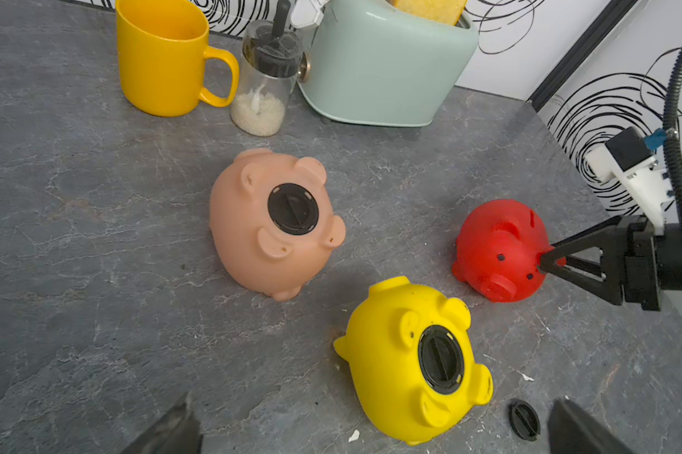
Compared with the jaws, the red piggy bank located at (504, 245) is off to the right.
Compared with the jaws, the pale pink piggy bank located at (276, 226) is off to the left.
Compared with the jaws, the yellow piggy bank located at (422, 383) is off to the right.
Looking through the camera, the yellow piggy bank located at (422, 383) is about 26.6 cm away.
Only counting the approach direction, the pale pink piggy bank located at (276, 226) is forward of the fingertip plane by 19.0 cm.
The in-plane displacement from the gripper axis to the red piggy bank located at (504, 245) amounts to 14.3 cm right and 13.3 cm down.
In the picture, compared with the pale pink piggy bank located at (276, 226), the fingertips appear lower.
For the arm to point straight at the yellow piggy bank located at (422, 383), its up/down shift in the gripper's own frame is 13.8 cm down.
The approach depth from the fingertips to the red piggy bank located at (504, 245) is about 28.0 cm.
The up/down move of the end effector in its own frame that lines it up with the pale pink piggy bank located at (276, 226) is 5.8 cm down.
